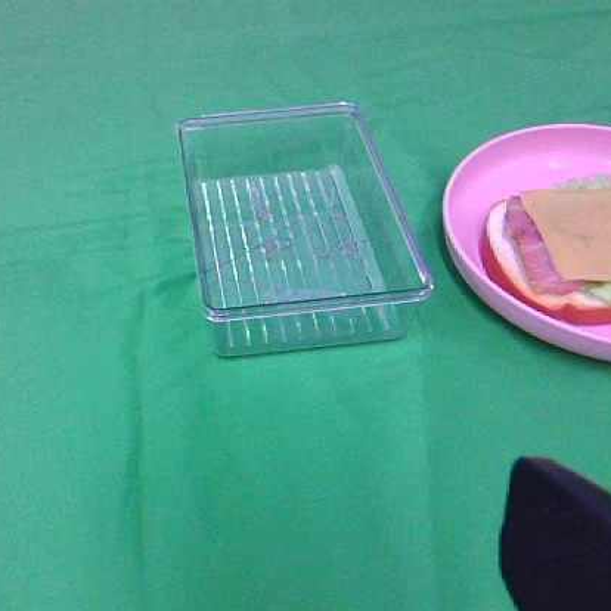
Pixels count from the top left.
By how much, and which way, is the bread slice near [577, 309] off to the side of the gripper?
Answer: Right by 22.1 cm
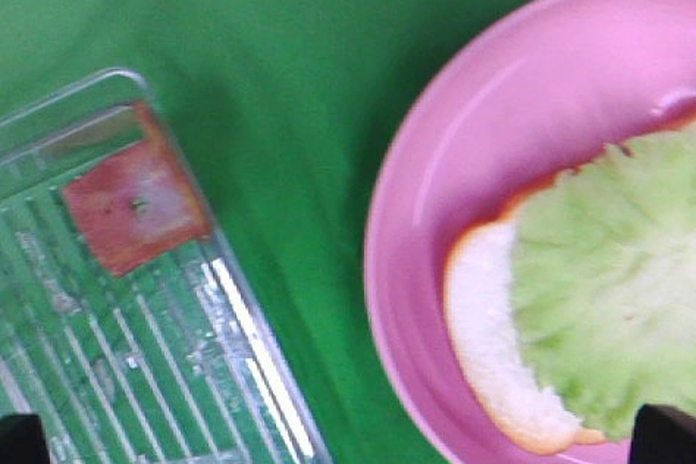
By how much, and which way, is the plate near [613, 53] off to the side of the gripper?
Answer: Right by 10.6 cm
